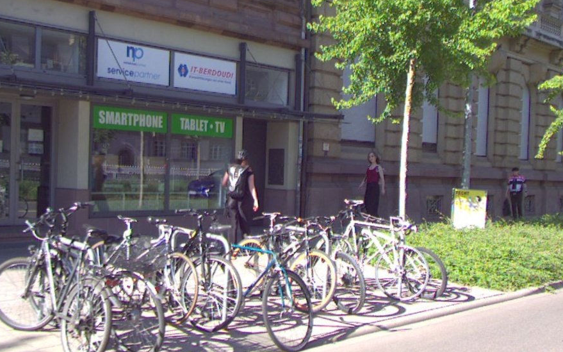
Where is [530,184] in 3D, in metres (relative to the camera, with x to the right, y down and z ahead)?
(9.04, 0.29, 24.80)

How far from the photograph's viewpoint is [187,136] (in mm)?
14338

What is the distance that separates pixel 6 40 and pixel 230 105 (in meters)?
5.11

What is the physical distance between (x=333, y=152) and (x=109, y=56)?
676 centimetres

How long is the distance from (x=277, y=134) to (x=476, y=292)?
25.7 feet

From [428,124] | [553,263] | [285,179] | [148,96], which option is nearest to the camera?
[553,263]

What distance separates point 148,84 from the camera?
12.3 meters

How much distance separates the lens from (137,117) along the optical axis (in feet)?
40.1

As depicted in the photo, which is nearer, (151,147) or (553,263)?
(553,263)

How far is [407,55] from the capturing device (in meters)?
11.4

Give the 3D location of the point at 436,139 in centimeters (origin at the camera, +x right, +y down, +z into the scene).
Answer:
(479, -111, 2078)

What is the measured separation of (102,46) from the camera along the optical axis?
1152 cm

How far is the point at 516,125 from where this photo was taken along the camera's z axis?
77.9 feet

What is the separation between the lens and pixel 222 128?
1381 cm

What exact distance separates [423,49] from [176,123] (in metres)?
4.97

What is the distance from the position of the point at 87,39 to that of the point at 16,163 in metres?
2.55

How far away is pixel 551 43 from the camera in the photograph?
83.7 feet

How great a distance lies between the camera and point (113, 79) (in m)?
11.7

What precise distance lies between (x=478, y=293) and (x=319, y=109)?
8.10 m

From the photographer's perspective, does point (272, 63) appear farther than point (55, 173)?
Yes

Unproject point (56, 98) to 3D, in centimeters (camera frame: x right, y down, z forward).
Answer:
(-431, -143, 1174)

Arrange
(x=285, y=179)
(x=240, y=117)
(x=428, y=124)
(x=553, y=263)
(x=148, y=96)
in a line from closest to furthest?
1. (x=553, y=263)
2. (x=148, y=96)
3. (x=240, y=117)
4. (x=285, y=179)
5. (x=428, y=124)

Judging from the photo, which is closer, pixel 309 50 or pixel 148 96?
pixel 148 96
